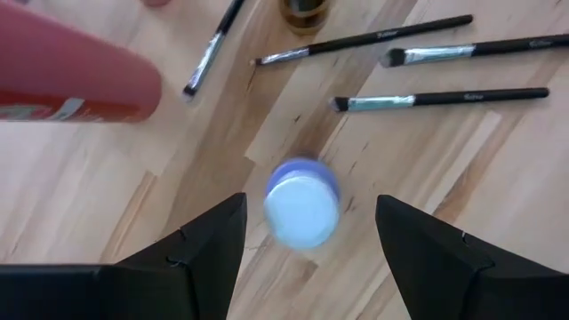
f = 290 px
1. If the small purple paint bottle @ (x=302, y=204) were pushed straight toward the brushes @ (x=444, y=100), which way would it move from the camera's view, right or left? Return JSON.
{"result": "right"}
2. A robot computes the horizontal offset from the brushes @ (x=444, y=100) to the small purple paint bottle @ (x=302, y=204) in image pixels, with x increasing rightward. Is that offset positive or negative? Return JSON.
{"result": "negative"}
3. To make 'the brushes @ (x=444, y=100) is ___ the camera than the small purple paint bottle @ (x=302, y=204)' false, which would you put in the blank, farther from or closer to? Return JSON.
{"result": "closer to"}
